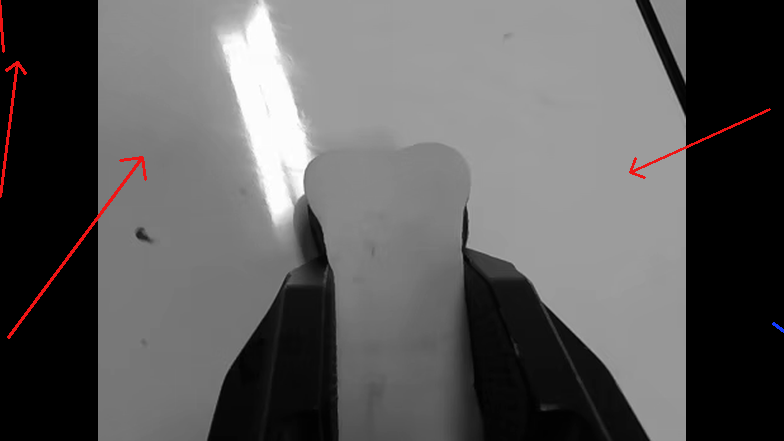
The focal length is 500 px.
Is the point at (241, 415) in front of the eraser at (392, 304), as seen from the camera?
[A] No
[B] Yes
[B] Yes
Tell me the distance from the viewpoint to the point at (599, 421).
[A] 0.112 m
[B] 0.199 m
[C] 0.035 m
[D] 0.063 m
[D] 0.063 m
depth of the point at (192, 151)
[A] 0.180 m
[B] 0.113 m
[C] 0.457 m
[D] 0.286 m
[B] 0.113 m
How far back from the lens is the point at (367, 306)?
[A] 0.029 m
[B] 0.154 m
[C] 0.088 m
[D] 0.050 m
[C] 0.088 m
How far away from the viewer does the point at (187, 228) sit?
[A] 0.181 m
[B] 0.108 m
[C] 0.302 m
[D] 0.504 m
[B] 0.108 m
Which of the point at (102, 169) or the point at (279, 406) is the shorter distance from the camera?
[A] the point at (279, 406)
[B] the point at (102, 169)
[A] the point at (279, 406)
